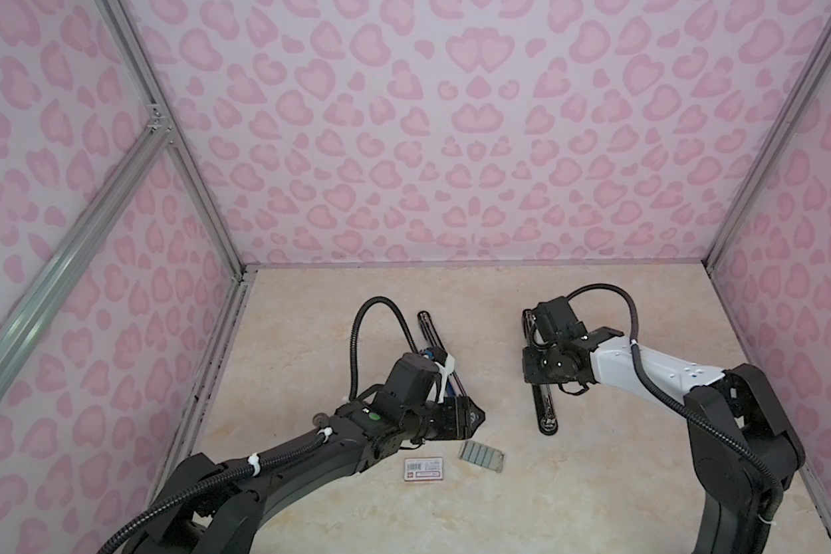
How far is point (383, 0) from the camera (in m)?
0.827
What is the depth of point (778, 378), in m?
1.052
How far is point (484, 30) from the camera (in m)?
0.860
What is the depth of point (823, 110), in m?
0.907
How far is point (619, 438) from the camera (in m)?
0.942
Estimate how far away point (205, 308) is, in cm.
113.4
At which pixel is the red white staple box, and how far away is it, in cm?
(415, 469), 88.8 cm
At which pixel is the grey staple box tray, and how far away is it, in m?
(482, 455), 0.918 m
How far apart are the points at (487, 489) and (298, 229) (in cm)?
72.3
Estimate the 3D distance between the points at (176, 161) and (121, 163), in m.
0.166
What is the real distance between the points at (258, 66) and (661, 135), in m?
0.789
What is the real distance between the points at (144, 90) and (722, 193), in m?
1.188
